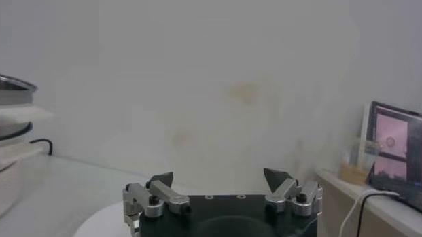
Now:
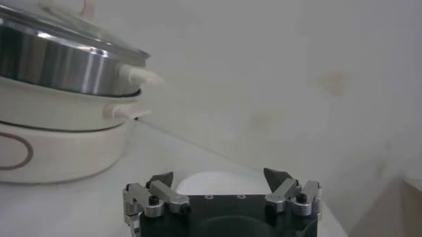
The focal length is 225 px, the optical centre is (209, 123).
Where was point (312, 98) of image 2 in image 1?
[227, 109]
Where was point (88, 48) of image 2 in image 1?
out of view
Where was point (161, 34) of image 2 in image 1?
[67, 61]
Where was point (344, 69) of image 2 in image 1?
[249, 80]
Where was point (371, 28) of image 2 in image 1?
[265, 42]
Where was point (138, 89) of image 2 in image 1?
[28, 126]
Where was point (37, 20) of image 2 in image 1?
out of view
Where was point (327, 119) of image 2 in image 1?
[244, 127]
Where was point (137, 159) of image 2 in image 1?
[41, 202]
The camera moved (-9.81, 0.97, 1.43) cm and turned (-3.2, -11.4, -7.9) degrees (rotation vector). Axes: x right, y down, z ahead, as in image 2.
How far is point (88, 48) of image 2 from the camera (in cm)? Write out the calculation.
Same point in image 1: out of view, so can't triangulate
Depth by eye ~ 28.4 cm
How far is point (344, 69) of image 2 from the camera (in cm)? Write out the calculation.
Same point in image 1: (249, 80)
Lens distortion: small
Corrected for the turn = (249, 80) rotated by (3.2, 11.4, 7.9) degrees = (305, 73)
Shift in x = 305 - 344 = -39 px
Pixels from centre = 305 - 209 = 96 px
Depth = (focal length * move right - pixels from centre * move ahead) / shift = (225 * (-9.81) - 96 * 1.43) / (-39) = (-2207.25 - 137.28) / (-39) = -2344.53 / (-39) = 60.1 cm
